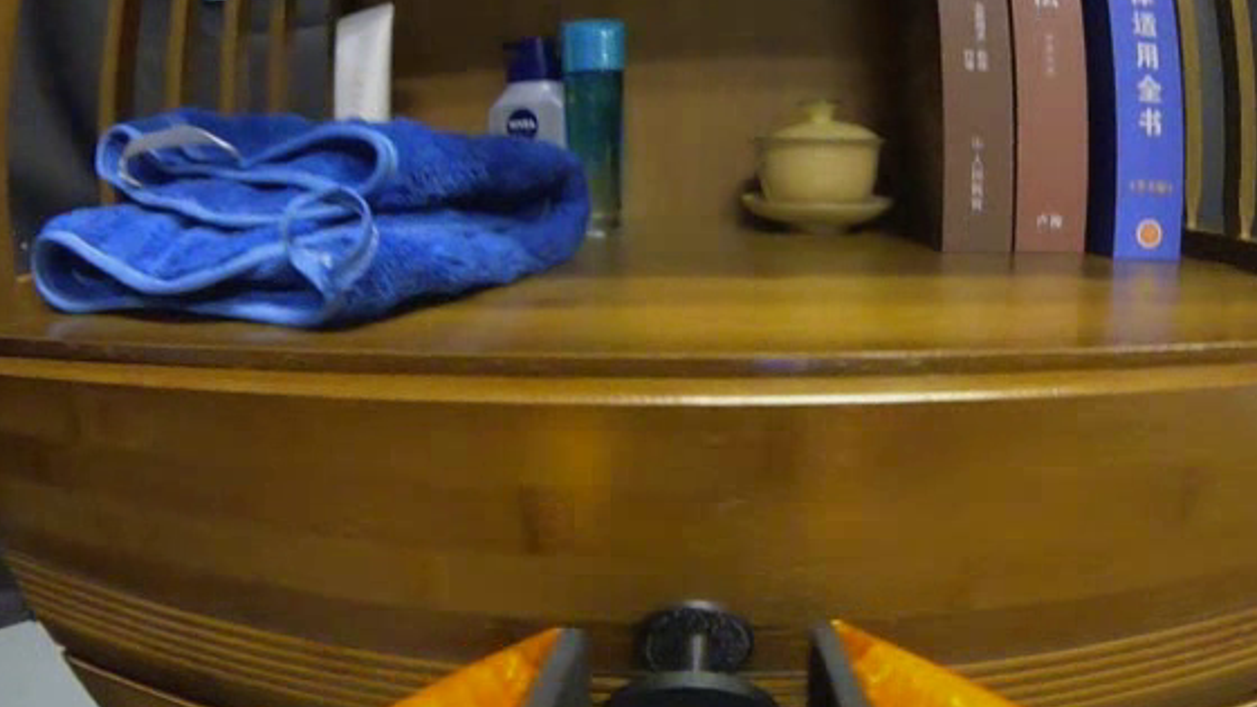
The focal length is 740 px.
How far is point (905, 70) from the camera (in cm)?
40.3
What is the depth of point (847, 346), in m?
0.16
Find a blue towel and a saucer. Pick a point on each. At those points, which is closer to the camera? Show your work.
Blue towel: pixel (308, 223), depth ≈ 19.5 cm
Saucer: pixel (847, 212), depth ≈ 39.7 cm
Comparison: 19.5 < 39.7
Closer to the camera: blue towel
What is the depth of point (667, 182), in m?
0.48
